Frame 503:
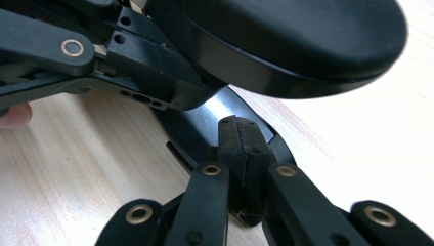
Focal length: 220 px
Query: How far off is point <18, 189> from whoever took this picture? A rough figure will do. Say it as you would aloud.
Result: one hundred fifteen millimetres
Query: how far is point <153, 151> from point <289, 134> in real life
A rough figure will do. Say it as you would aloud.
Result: eighty-three millimetres
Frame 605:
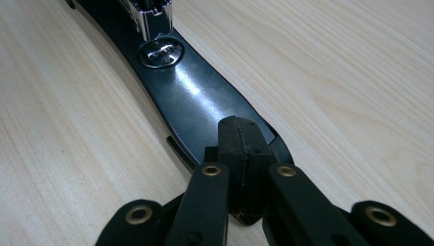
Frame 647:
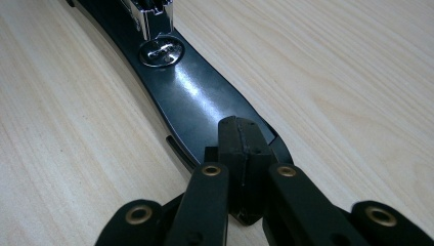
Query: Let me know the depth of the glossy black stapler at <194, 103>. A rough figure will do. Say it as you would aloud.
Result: one hundred twenty-four millimetres
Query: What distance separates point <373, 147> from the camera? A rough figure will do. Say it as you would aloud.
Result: one hundred forty-three millimetres
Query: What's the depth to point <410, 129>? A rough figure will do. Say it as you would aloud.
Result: one hundred fifty-three millimetres
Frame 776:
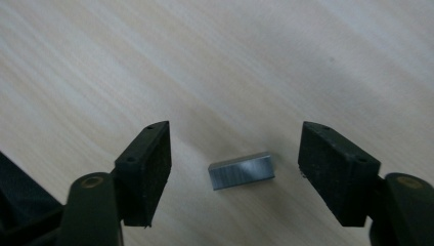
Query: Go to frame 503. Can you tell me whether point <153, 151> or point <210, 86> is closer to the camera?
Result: point <210, 86>
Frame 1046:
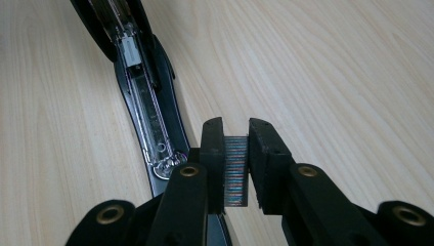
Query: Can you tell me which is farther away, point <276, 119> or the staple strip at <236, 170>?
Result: point <276, 119>
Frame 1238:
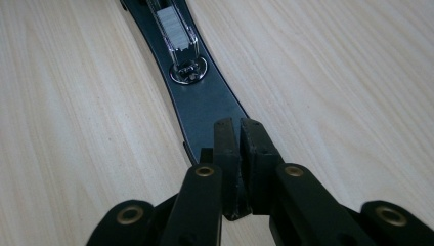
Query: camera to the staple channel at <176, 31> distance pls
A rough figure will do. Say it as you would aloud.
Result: one hundred forty-two millimetres
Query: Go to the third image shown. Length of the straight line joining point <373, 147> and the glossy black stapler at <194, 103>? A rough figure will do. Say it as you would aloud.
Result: one hundred eighteen millimetres
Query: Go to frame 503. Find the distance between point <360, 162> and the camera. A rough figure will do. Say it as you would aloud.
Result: one hundred thirty millimetres
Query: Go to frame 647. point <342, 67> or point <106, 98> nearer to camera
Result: point <106, 98>
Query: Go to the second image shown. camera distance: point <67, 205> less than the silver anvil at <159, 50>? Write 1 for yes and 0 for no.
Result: 1
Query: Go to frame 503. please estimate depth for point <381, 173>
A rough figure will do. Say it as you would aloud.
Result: one hundred twenty-seven millimetres
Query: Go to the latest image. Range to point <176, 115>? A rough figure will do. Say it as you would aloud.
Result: one hundred fifty-seven millimetres
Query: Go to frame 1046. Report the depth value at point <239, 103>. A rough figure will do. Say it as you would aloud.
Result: two hundred eleven millimetres
